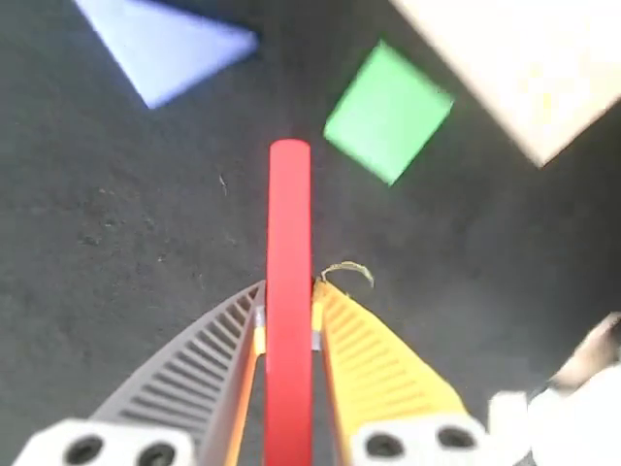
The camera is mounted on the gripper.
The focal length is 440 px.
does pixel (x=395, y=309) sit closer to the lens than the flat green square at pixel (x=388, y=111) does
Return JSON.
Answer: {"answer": false}
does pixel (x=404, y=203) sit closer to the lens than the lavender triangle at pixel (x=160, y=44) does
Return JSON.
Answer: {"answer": false}
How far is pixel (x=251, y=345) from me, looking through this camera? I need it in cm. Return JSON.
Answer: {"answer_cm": 10.8}
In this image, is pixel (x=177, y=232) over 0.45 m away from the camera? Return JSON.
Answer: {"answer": false}
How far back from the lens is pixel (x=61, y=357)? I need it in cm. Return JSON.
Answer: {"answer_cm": 22.4}
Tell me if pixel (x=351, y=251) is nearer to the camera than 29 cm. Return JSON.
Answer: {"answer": true}
